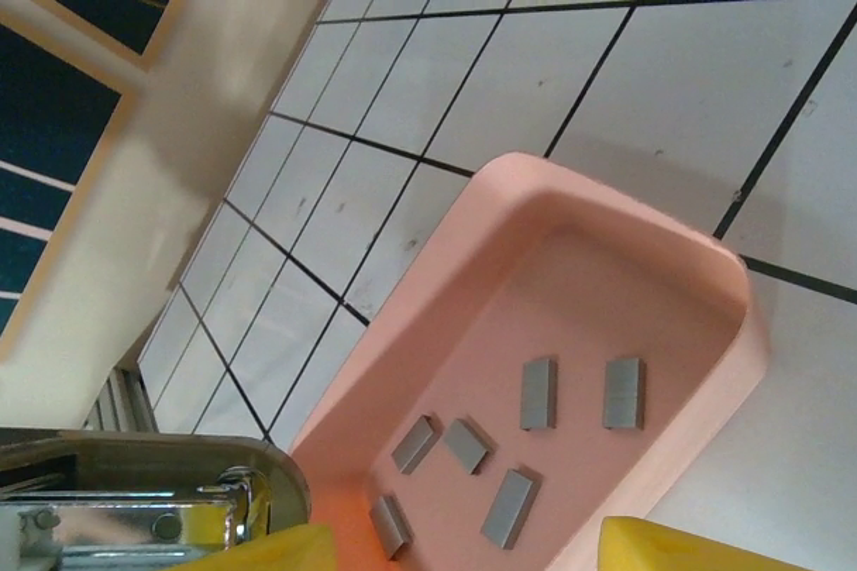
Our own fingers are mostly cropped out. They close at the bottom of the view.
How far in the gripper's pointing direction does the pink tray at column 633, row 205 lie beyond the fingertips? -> Approximately 10.6 cm.
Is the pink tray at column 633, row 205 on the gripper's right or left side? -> I'd say right.
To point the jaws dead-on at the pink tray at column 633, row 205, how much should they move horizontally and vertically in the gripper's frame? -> Move 5.4 cm to the right and 3.4 cm up.
